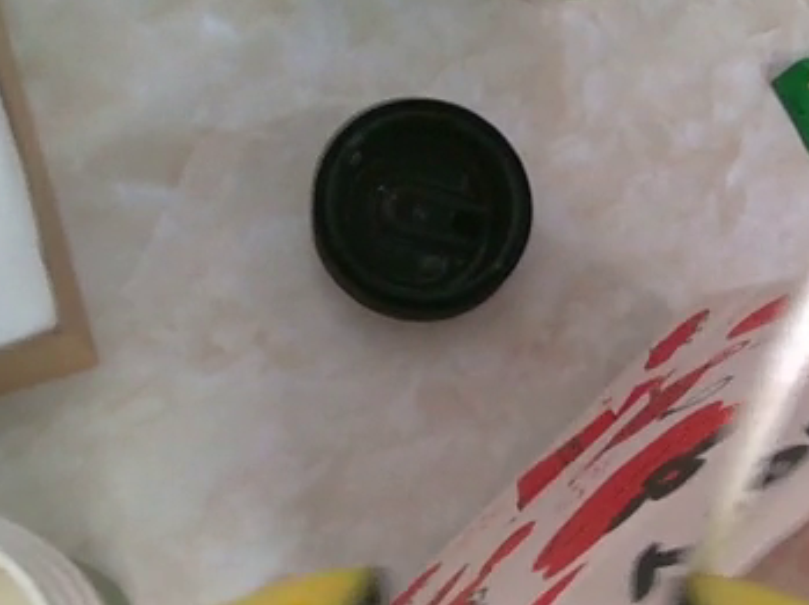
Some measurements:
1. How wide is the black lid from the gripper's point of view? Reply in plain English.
8.9 cm wide.
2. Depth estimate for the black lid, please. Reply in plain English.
Roughly 38.3 cm from the viewpoint.
